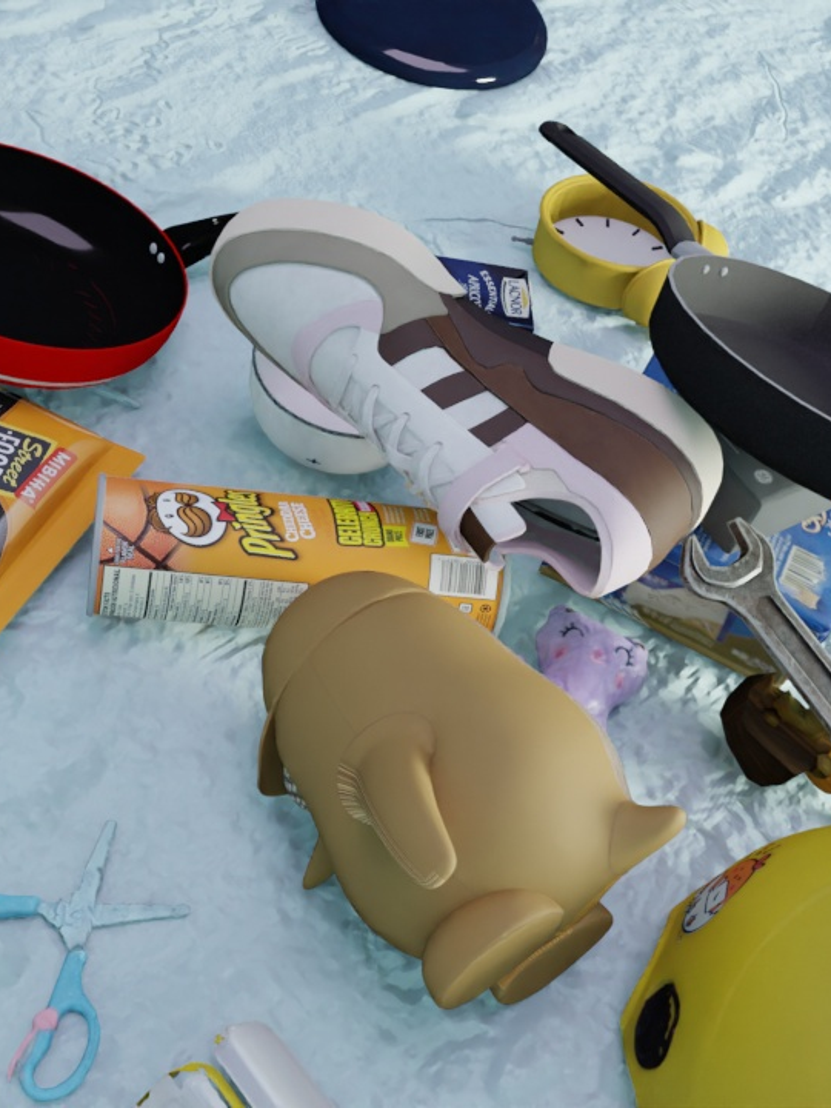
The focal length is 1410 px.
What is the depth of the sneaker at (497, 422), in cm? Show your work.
Edges: (213, 245), (688, 536)
Actual size across the view ≈ 28.4 cm
Size in the image = √((688 − 213)² + (536 − 245)²) = 557 px
Depth = focal length × actual size ÷ size in the image = 1410 × 28.4 ÷ 557 = 71.9 cm
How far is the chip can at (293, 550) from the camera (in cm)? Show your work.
Edges: (94, 545), (505, 579)
Actual size across the view ≈ 21.9 cm
Size in the image = √((505 − 94)² + (579 − 545)²) = 412 px
Depth = focal length × actual size ÷ size in the image = 1410 × 21.9 ÷ 412 = 74.9 cm
